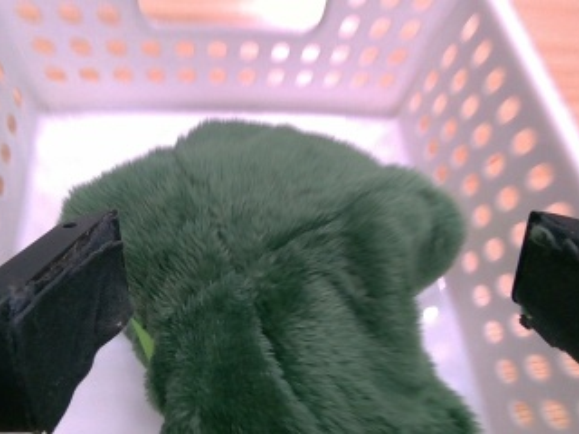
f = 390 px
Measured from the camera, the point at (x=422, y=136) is 205 mm away.
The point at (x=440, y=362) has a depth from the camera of 172 mm.
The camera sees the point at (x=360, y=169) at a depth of 132 mm.
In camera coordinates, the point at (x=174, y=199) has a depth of 118 mm.
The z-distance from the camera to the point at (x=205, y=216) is 115 mm.
